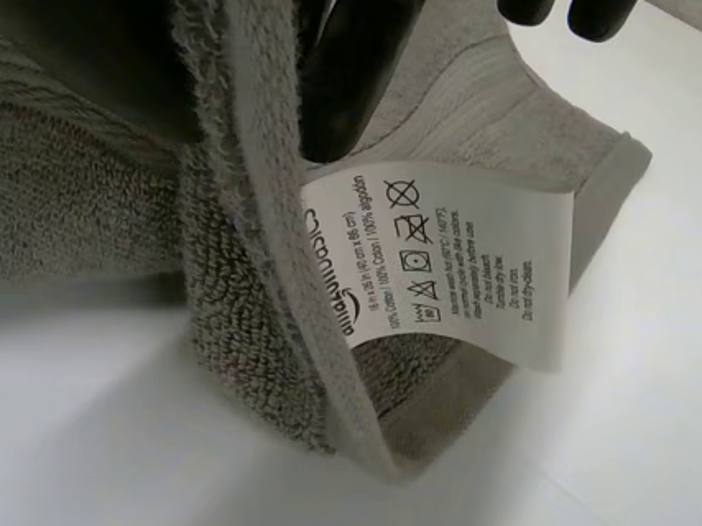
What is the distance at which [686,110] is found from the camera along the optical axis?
1.550 feet

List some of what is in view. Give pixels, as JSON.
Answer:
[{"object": "white care label", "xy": [452, 262]}]

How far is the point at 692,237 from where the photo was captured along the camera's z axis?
38.1cm

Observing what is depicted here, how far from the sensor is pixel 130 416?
0.796 ft

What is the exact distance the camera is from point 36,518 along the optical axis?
22.0 centimetres

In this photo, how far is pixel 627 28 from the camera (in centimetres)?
53.9

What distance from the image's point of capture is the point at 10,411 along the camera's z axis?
0.765ft
